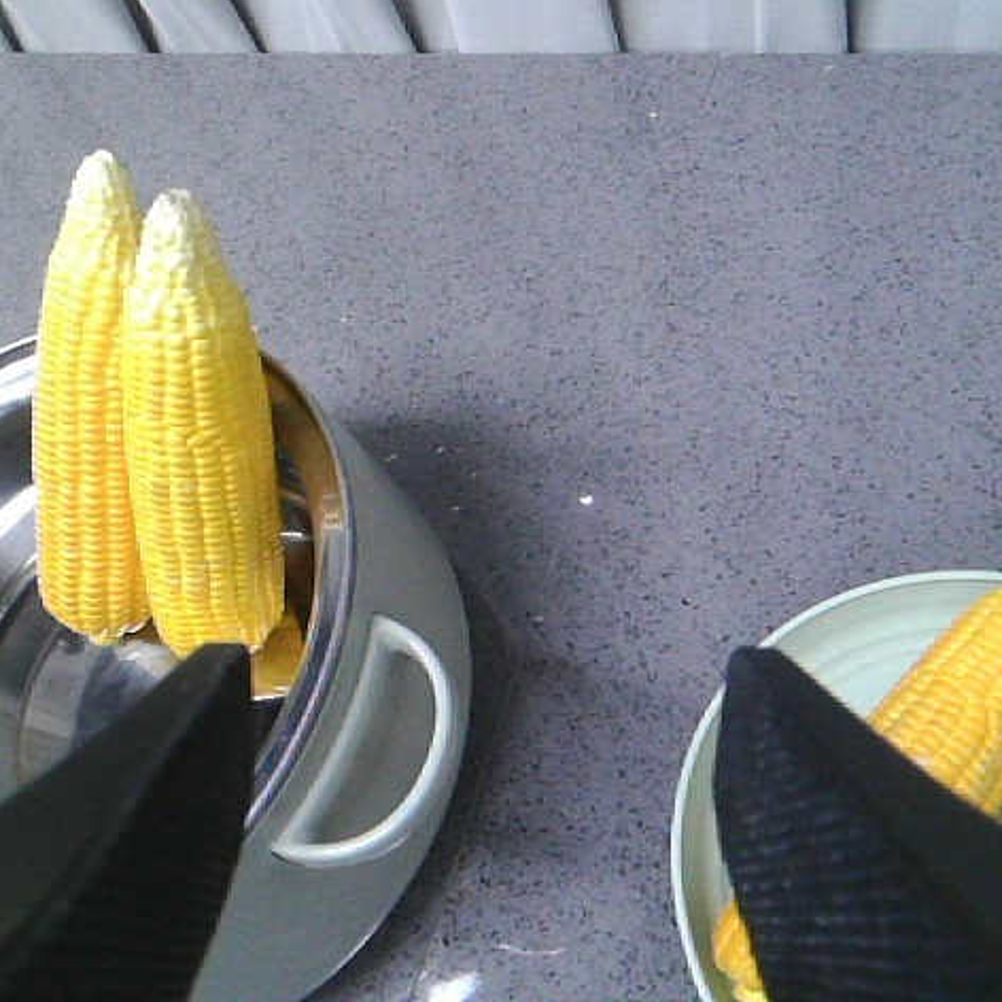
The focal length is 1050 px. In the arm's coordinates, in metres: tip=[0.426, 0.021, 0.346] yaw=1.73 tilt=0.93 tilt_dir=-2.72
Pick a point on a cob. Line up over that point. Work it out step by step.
Cob: pixel (975, 714)
Where the gripper would land: (742, 952)
Gap right in the image ~ 0.080 m
Gap up in the image ~ 0.059 m
Image right, in the arm's axes = (cos(yaw), sin(yaw)) = (cos(1.73), sin(1.73)) = (-0.159, 0.987)
Image up, in the arm's axes = (-sin(yaw), cos(yaw)) = (-0.987, -0.159)
Move = gap right * image right + gap up * image up = 0.080 * (-0.159, 0.987) + 0.059 * (-0.987, -0.159) = (-0.071, 0.070) m
Goal = tip + move = (0.426, 0.021) + (-0.071, 0.070) = (0.355, 0.091) m
Length of the move = sqrt((-0.071)**2 + 0.070**2) = 0.100 m
Lined up before moving (within 0.02 m)? 0.100 >= 0.02, so no
